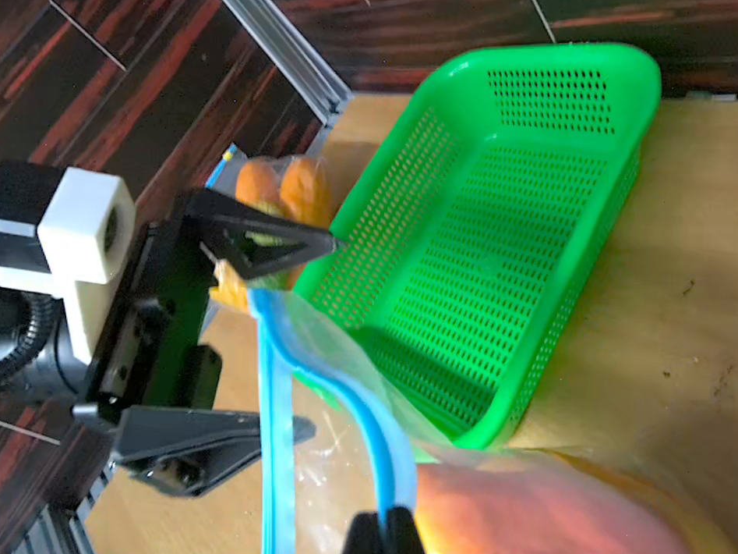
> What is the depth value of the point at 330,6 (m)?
0.693m
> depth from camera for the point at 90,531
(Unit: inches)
28.1in
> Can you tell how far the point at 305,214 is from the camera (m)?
0.651m
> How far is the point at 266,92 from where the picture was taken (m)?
0.863m
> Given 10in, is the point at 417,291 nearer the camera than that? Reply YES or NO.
NO
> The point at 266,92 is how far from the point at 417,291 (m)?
0.475m
